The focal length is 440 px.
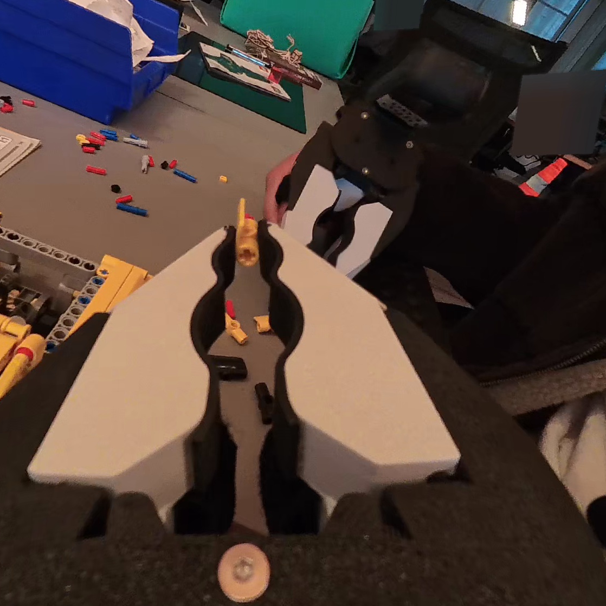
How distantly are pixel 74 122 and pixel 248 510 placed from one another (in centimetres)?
39.4

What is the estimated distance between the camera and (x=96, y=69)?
38.7cm

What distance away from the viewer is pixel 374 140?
1.049 feet

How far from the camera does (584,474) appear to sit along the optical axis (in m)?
0.318

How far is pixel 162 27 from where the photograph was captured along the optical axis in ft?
1.746

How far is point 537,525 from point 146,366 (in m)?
0.064

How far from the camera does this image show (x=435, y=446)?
7.3 centimetres

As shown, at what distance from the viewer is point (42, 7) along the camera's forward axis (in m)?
0.348

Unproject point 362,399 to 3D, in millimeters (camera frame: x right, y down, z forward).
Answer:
(9, 16, 79)

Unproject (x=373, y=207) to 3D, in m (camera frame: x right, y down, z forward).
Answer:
(0.048, -0.071, 0.322)

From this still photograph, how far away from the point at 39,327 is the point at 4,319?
81mm

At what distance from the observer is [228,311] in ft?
0.996

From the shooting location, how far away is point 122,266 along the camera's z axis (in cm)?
22.0

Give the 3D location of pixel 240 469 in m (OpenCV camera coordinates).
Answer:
(-0.034, 0.083, 0.225)

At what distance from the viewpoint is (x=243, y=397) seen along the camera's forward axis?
0.847ft
